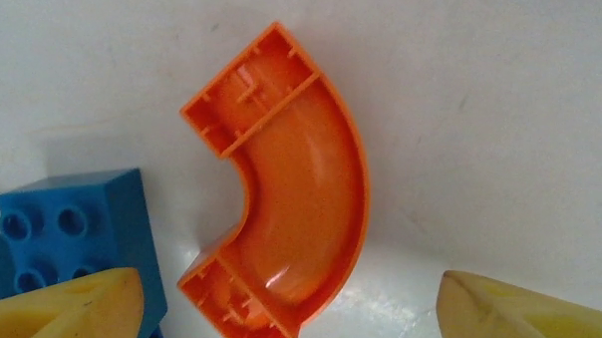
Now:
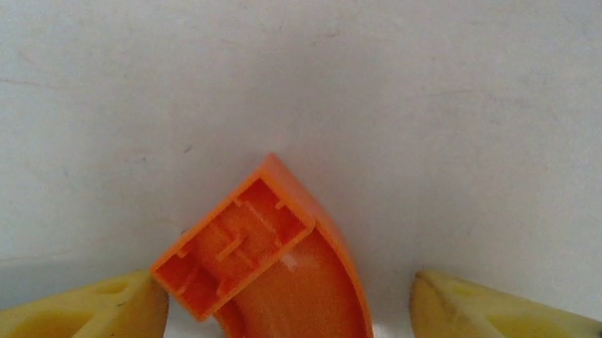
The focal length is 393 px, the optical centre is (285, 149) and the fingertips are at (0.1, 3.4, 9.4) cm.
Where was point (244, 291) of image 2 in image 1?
[258, 137]
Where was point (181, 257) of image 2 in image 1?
[206, 101]
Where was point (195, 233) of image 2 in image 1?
[219, 78]
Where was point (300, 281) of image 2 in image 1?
[307, 134]
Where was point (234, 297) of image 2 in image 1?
[249, 140]
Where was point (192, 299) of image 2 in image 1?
[214, 139]
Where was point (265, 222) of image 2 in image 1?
[278, 72]
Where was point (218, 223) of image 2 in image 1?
[238, 73]
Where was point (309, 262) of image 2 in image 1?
[316, 118]
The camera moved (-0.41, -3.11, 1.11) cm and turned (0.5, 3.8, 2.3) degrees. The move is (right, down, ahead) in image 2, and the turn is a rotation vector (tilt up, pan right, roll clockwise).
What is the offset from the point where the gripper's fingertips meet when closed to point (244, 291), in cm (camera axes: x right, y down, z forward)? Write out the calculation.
Match in image 1: (258, 137)
Lens distortion: small
Corrected for the turn = (258, 137) rotated by (-0.5, -3.8, -2.3) degrees = (231, 142)
Disparity in y = 142 - 291 = -149 px
Pixels from centre = 142 - 149 = -7 px
Depth = (focal length * move down - pixels from centre * move ahead) / disparity = (393 * (-3.11) - (-7) * 1.11) / (-149) = (-1222.23 - (-7.77)) / (-149) = -1214.46 / (-149) = 8.2 cm
Right of the camera = (x - centre x) * depth / focal length = (244 - 285) * 8.2 / 393 = -0.9 cm
Down from the camera = (y - centre y) * depth / focal length = (291 - 149) * 8.2 / 393 = 3.0 cm
From the fingertips = (right, down, depth) - fingertips = (-0.9, 3.0, 8.2) - (0.1, 3.4, 9.4) = (-1.0, -0.4, -1.2) cm
Between the fingers? yes
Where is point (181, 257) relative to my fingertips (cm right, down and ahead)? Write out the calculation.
Match in image 1: (206, 101)
Lens distortion: small
Corrected for the turn = (206, 101) rotated by (-0.5, -3.8, -2.3) degrees = (177, 108)
Disparity in y = 108 - 257 = -149 px
Pixels from centre = 108 - 149 = -41 px
Depth = (focal length * move down - pixels from centre * move ahead) / disparity = (393 * (-3.11) - (-41) * 1.11) / (-149) = (-1222.23 - (-45.51)) / (-149) = -1176.72 / (-149) = 7.9 cm
Right of the camera = (x - centre x) * depth / focal length = (181 - 285) * 7.9 / 393 = -2.1 cm
Down from the camera = (y - centre y) * depth / focal length = (257 - 149) * 7.9 / 393 = 2.2 cm
From the fingertips = (right, down, depth) - fingertips = (-2.1, 2.2, 7.9) - (0.1, 3.4, 9.4) = (-2.2, -1.2, -1.5) cm
Between the fingers? maybe
